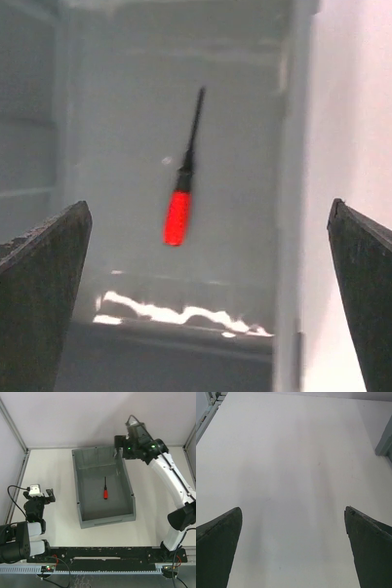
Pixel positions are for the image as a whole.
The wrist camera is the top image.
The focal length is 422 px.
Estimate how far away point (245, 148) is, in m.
0.44
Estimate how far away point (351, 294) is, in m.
0.13
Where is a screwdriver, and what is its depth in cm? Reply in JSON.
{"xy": [181, 184], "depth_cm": 44.3}
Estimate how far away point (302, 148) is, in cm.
27.1
